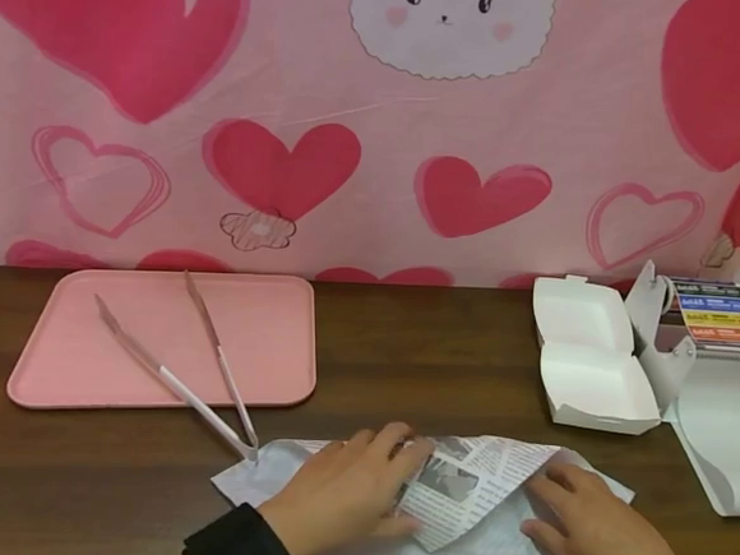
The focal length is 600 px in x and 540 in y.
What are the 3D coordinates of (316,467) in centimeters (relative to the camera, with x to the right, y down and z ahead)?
(-4.3, 17.0, 49.0)

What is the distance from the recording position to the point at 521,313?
0.814 metres

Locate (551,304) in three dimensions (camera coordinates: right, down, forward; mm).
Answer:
(236, 38, 770)

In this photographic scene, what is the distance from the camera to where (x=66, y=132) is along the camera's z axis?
0.612 m

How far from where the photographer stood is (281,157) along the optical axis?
0.617m

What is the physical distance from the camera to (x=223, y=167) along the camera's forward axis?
62.9 cm

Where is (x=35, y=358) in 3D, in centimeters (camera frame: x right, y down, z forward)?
(-34.6, 9.2, 63.2)

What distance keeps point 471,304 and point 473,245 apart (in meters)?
0.102

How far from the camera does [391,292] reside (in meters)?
0.818

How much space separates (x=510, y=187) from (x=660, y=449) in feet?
1.176

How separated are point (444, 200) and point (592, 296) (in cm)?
27.0

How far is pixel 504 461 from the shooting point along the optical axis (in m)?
0.556

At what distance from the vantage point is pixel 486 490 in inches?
21.06

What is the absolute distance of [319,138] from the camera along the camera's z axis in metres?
0.603

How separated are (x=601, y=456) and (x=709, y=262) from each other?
1.260ft

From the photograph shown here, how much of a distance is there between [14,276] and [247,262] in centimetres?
29.1

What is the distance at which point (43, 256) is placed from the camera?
739 mm

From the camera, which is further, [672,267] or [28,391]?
[672,267]

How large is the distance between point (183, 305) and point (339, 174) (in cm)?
25.4
